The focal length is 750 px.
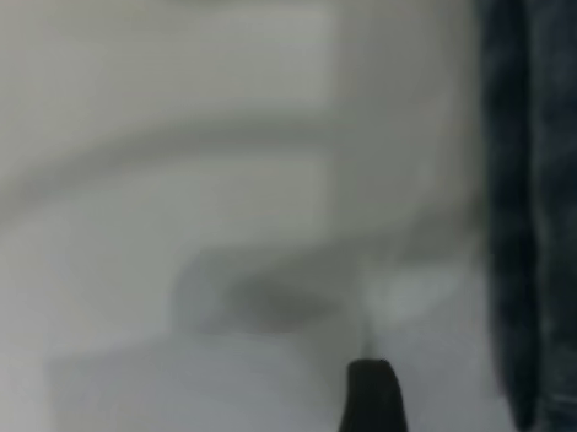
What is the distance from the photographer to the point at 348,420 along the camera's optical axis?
10.4 cm

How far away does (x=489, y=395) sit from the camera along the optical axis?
13.0 cm

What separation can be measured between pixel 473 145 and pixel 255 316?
0.045 metres

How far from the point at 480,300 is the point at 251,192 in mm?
42

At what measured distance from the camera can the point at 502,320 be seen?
0.126 m

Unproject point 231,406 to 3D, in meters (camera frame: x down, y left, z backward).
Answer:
(0.034, 0.010, -0.131)

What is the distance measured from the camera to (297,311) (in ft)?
0.416

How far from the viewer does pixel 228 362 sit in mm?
129

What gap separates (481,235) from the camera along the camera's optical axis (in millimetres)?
123

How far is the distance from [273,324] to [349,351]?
0.014 meters

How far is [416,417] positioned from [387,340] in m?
0.016

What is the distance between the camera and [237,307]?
0.416 feet

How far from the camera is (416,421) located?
0.131 meters

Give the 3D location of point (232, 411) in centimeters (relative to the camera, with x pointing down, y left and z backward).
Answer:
(3.5, 1.0, -13.1)

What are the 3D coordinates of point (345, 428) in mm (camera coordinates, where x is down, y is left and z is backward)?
(29, -8, -102)

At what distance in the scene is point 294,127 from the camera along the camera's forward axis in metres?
0.119
